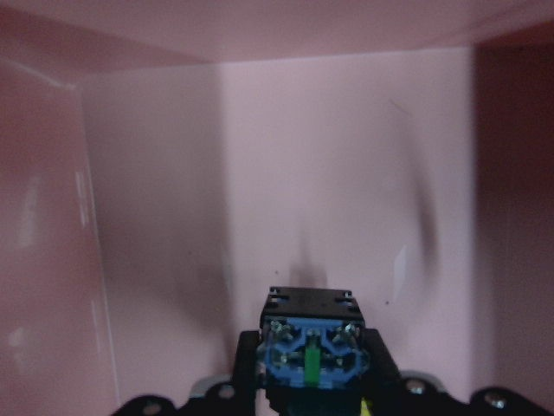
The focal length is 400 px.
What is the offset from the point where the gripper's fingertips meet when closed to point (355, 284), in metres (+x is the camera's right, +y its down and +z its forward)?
(0.020, -0.026, 0.008)

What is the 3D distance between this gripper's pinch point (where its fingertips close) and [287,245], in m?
0.044

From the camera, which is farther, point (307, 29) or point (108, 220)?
point (108, 220)

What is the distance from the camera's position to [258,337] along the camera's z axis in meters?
0.151

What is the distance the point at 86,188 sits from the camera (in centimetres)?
16.6

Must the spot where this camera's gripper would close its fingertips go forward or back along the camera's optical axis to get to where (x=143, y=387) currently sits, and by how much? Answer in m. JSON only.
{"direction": "forward", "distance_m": 0.019}

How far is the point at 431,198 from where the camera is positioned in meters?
0.162

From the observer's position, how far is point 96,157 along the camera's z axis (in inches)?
6.50

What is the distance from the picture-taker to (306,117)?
16.0cm

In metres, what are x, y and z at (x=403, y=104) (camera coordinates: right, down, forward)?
(0.049, -0.041, 0.157)

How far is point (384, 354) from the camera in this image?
0.442ft

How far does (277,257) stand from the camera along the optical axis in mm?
169

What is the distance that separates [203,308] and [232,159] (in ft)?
0.214

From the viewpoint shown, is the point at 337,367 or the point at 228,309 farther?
the point at 228,309

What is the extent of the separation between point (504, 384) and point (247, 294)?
0.382ft

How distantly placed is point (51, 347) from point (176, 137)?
0.100 meters

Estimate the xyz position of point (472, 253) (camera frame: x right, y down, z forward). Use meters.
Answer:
(0.079, 0.018, 0.164)

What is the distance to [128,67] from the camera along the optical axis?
0.157 metres

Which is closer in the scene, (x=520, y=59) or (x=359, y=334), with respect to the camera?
(x=359, y=334)

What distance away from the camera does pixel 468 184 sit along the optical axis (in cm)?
16.0

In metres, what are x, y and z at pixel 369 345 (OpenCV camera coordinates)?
(0.032, 0.048, 0.141)

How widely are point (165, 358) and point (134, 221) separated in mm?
62

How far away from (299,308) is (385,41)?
0.325 ft

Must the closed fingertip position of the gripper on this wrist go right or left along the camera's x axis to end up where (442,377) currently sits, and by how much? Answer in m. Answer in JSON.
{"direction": "right", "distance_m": 0.058}

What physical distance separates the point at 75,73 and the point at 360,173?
118mm
